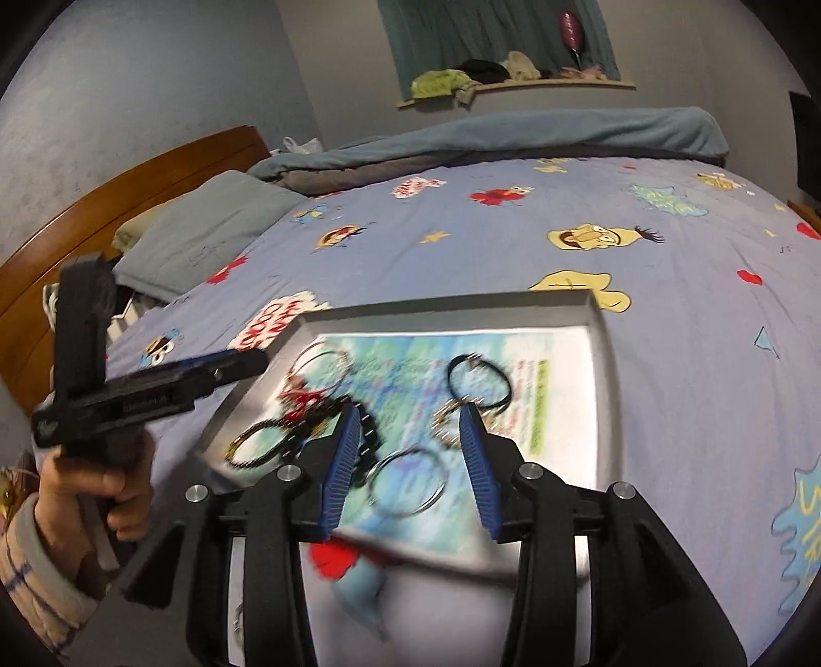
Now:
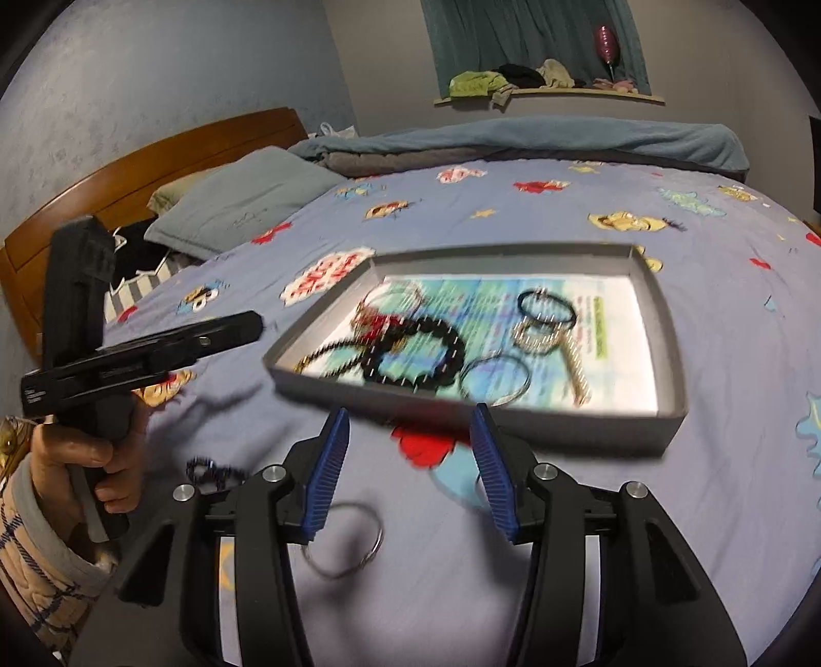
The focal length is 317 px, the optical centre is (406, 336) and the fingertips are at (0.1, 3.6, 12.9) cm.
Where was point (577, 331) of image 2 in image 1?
[510, 414]
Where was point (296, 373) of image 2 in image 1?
[227, 460]
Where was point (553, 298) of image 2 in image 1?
[490, 365]
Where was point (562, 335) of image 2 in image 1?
[489, 424]
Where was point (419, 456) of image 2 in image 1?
[326, 565]
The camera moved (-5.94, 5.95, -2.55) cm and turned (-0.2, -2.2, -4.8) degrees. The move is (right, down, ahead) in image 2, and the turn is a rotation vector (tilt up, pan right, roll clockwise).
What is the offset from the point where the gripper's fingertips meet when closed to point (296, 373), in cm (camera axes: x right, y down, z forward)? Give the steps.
In image 1: (227, 460)
Lens distortion: too large to triangulate
Depth ≈ 21.8 cm
Right of the camera ≈ -7.9 cm
Down from the camera ≈ 2.7 cm
Offset = (right, down, depth) - fingertips = (-7.9, 2.7, 21.8) - (0.1, 3.6, 12.9) = (-8.0, -0.9, 8.9) cm
Between the fingers? no
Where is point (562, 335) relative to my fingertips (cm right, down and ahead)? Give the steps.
In image 1: (489, 424)
Lens distortion: small
Corrected for the turn = (489, 424) rotated by (0.2, 2.2, 4.8) degrees = (494, 431)
Disparity in y = 431 - 335 = 96 px
Pixels from centre = 431 - 336 = 95 px
Depth = (focal length · move down - pixels from centre · move ahead) / disparity = (317 · 5.95 - 95 · (-2.55)) / 96 = (1886.15 - (-242.25)) / 96 = 2128.4 / 96 = 22.2 cm
Right of the camera ≈ 12.0 cm
Down from the camera ≈ -0.1 cm
Offset = (right, down, depth) - fingertips = (12.0, -0.1, 22.2) - (0.1, 3.6, 12.9) = (11.9, -3.7, 9.3) cm
Between the fingers? no
